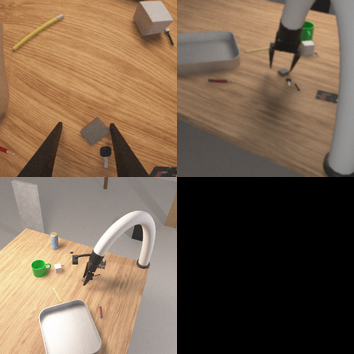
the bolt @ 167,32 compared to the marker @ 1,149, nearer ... bolt
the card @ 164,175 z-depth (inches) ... 6.0
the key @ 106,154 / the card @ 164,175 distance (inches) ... 6.0
